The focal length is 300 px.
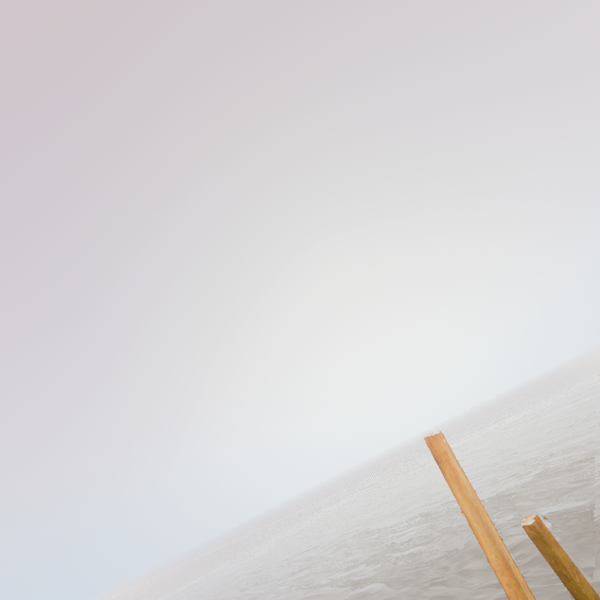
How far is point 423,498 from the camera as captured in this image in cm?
3529

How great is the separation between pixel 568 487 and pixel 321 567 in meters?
21.7

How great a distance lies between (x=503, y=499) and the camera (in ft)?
72.2

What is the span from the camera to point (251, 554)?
6349 cm

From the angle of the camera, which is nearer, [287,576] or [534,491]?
[534,491]

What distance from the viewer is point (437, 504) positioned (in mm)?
29371

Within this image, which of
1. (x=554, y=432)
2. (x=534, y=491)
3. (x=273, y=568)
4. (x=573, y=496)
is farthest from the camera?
(x=273, y=568)

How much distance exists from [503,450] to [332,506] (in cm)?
5281

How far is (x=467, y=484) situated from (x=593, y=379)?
91.1 m

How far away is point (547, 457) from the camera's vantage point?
26896 millimetres

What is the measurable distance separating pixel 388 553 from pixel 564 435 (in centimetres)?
2324

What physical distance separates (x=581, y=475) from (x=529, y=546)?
8.86 meters

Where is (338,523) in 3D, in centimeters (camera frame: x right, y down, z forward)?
(600, 3480, 4705)

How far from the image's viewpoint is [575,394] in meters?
60.0

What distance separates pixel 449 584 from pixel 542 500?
8923 millimetres

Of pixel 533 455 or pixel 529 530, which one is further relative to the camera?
pixel 533 455

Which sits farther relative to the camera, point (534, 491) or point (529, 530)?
point (534, 491)

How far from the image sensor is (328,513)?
6692 centimetres

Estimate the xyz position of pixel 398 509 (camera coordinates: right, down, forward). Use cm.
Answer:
(1173, 2480, 3579)

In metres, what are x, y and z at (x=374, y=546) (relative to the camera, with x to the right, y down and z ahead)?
(6.45, 21.34, 26.19)

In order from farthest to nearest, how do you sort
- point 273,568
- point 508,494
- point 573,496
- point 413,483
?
point 413,483 → point 273,568 → point 508,494 → point 573,496

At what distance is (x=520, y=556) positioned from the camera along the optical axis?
1369cm

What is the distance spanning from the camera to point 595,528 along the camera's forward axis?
42.7ft
